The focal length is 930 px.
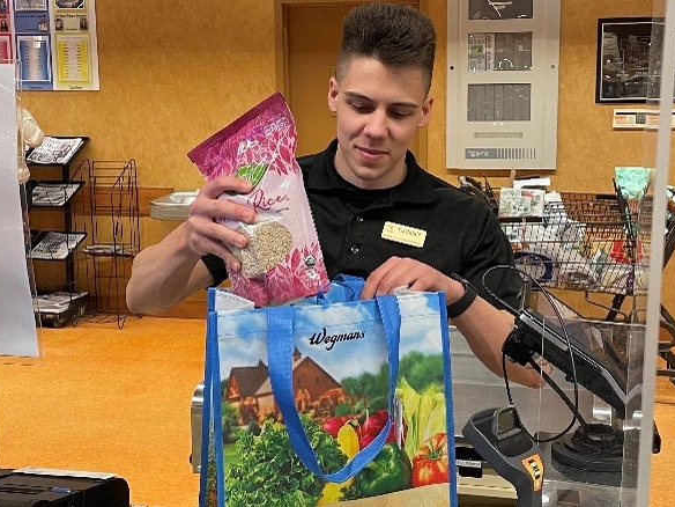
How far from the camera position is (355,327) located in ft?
4.60

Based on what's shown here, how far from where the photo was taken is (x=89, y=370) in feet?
19.1

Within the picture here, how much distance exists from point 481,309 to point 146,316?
5841 millimetres

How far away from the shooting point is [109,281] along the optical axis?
7.47 m

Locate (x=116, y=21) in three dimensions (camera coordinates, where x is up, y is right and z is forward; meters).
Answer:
(1.78, -1.70, 7.19)

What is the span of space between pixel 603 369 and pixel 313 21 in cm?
600

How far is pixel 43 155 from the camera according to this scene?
23.4 feet

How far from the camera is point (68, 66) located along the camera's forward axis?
7332mm

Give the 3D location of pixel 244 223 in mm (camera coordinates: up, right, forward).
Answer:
(47, -149, 1490)

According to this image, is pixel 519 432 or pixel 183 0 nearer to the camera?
pixel 519 432

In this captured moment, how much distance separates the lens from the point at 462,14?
6.42 meters

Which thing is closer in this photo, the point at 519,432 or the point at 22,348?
the point at 519,432

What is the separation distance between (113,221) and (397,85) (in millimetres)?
5838

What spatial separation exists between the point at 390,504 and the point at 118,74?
632 cm

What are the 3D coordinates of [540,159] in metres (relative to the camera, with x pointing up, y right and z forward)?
(0.65, 1.40, 6.42)

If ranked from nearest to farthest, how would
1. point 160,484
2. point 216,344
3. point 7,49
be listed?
point 216,344, point 7,49, point 160,484

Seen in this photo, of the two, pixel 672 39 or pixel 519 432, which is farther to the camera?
pixel 519 432

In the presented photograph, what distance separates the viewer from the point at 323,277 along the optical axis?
1.56 m

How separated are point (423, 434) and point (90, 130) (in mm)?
6382

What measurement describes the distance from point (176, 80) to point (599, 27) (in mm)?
3126

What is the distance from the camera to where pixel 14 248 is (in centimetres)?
193

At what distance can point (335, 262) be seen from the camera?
202 cm

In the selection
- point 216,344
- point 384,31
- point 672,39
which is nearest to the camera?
point 672,39
